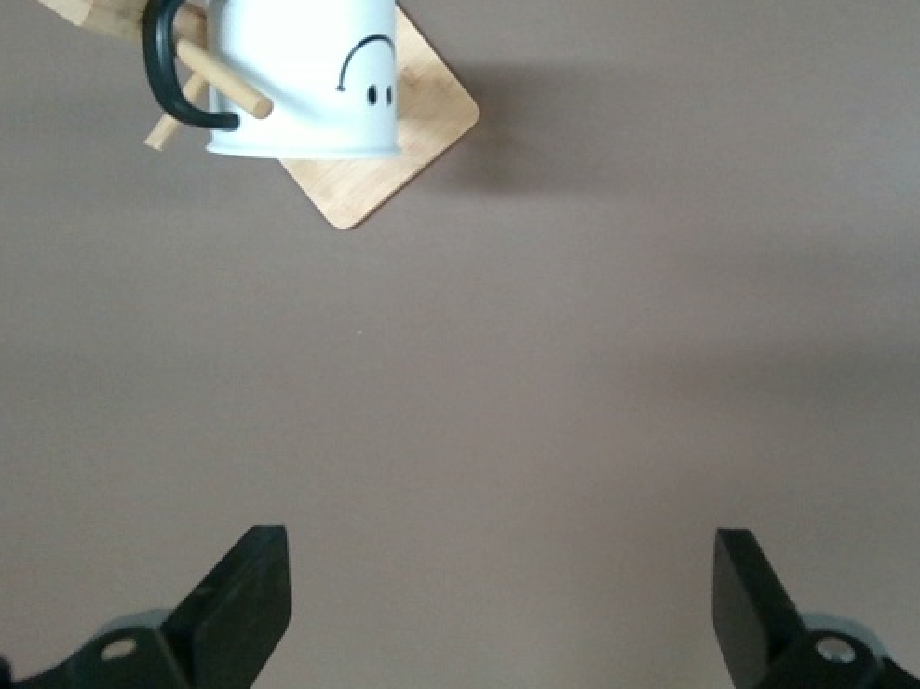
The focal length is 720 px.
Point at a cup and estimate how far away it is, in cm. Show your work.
Pixel: (300, 25)
Edges: (144, 54), (393, 54)
Span in pixels = 393 - 144 = 249 px
Physical span ≈ 10.5 cm
Depth = focal length × physical span / span in pixels = 720 × 10.5 / 249 = 30.4 cm
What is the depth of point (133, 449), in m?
0.67
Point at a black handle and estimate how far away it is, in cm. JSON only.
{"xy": [159, 15], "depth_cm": 29.7}
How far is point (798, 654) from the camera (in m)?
0.10
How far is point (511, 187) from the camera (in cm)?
61.4
